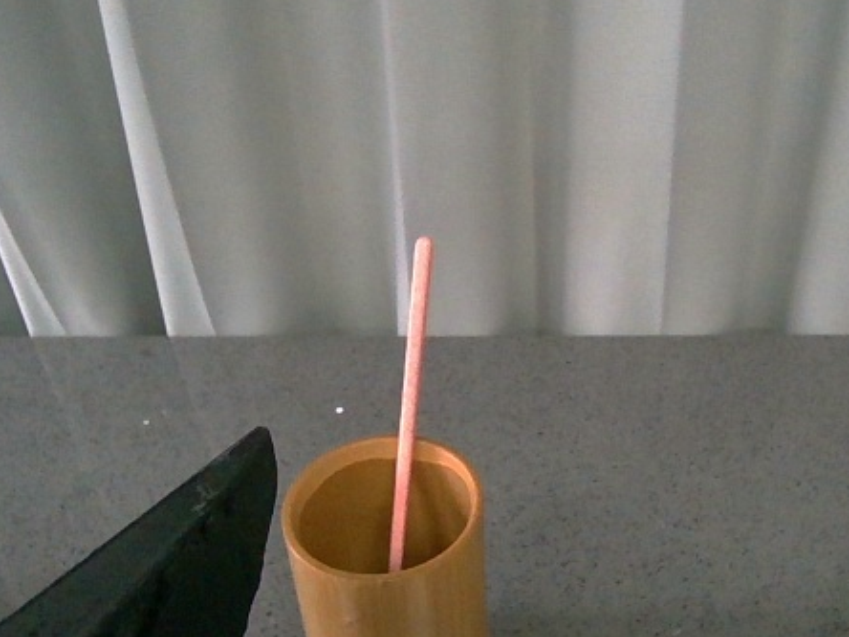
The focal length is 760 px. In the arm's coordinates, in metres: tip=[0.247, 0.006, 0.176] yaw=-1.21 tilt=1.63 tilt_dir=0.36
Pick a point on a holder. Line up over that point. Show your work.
Holder: at (385, 584)
Where the gripper would land: below the picture
Error right in the picture ~ -0.058 m
Error up in the picture ~ 0.114 m
Picture right, in the arm's axes = (cos(yaw), sin(yaw)) = (cos(-1.21), sin(-1.21)) = (0.353, -0.936)
Picture up, in the arm's axes = (-sin(yaw), cos(yaw)) = (0.936, 0.353)
Move = error right * picture right + error up * picture up = -0.058 * (0.353, -0.936) + 0.114 * (0.936, 0.353) = (0.086, 0.095) m
Target = tip + move = (0.247, 0.006) + (0.086, 0.095) = (0.333, 0.101) m
Distance to move = sqrt(0.086**2 + 0.095**2) = 0.128 m
Lined up before the move (within 0.02 m)? 0.128 >= 0.02, so no
